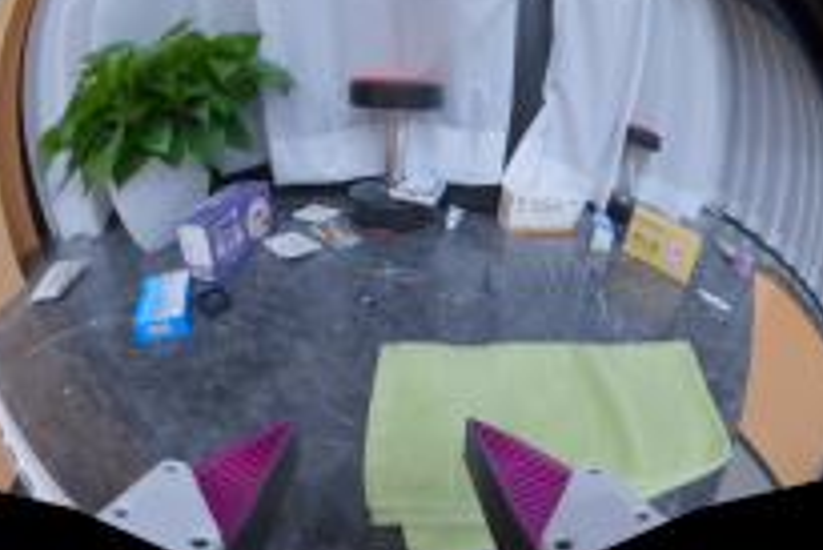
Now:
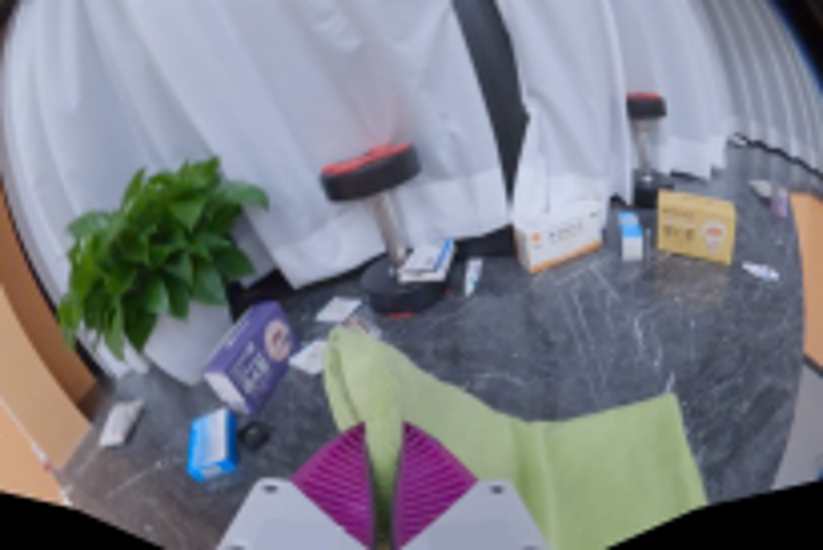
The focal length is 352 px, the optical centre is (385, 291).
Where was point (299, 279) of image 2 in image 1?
[284, 176]
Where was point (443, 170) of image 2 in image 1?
[456, 118]
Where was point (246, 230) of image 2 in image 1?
[255, 114]
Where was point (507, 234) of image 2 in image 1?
[495, 192]
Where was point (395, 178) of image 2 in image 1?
[421, 102]
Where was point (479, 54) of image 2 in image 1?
[523, 38]
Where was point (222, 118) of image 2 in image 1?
[283, 3]
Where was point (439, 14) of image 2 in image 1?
out of view
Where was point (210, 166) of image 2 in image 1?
[252, 39]
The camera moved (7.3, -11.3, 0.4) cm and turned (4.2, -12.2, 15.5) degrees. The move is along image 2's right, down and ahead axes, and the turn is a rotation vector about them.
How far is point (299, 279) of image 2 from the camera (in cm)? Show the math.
Same point in image 1: (284, 176)
Lens distortion: too large to triangulate
Estimated depth ≈ 71.9 cm
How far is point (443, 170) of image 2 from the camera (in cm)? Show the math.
Same point in image 1: (456, 118)
Lens distortion: too large to triangulate
Estimated depth ≈ 58.0 cm
